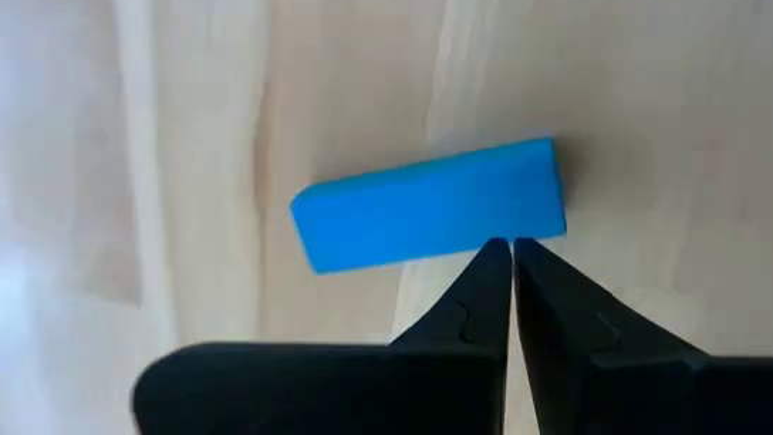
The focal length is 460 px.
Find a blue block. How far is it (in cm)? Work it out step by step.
Position in the image: (422, 209)
Endpoints: (297, 228), (559, 185)
Apparent span = √((559 − 297)² + (228 − 185)²) = 266 px
Actual span ≈ 7.3 cm
Distance = focal length × actual span ÷ apparent span = 460 × 7.3 ÷ 266 = 12.6 cm
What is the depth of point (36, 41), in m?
0.13
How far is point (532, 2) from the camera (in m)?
0.11
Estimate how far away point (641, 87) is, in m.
0.12
